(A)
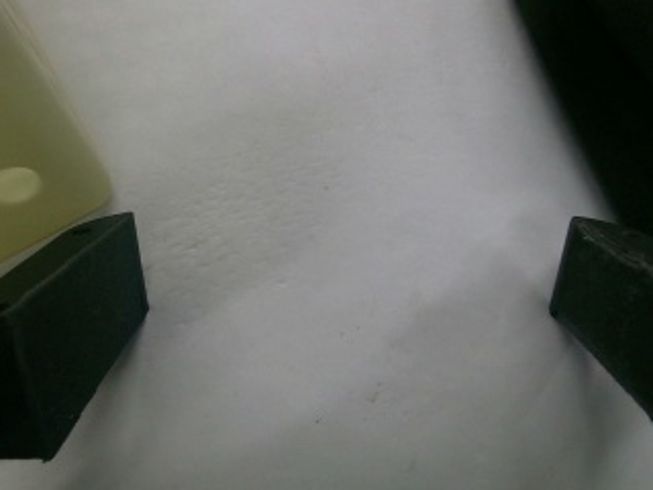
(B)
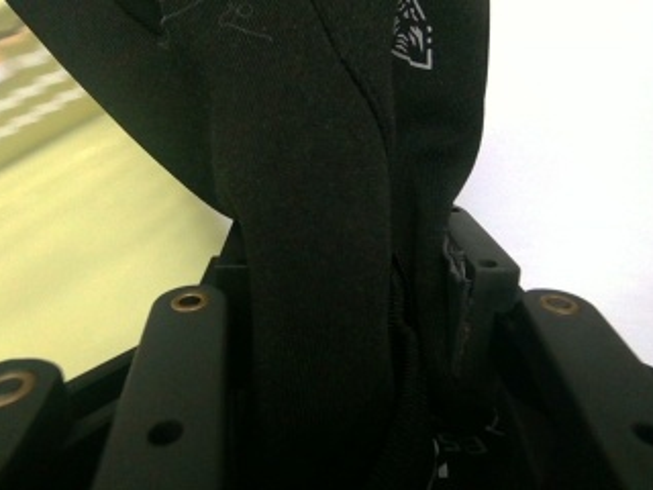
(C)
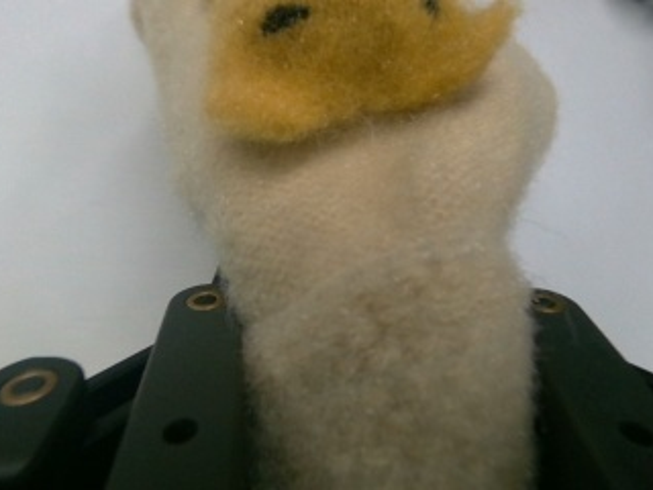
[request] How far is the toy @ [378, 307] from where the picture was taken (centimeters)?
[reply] Approx. 6.7 cm.
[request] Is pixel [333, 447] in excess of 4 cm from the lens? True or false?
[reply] True.
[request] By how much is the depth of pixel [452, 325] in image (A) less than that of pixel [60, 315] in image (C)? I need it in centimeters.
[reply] 5.6 cm.
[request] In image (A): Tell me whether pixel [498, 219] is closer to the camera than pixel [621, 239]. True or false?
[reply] False.
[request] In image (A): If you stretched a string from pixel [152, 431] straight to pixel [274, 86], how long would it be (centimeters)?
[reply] Approx. 9.1 cm.
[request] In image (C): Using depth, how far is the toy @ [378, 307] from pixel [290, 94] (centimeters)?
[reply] Approx. 3.9 cm.
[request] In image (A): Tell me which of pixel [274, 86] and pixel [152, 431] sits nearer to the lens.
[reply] Pixel [152, 431].
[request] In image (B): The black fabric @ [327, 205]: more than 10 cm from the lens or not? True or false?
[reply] False.
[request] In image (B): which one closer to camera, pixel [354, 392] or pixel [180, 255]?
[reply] Pixel [354, 392].
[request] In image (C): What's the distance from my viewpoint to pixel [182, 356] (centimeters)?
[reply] Approx. 7.0 cm.
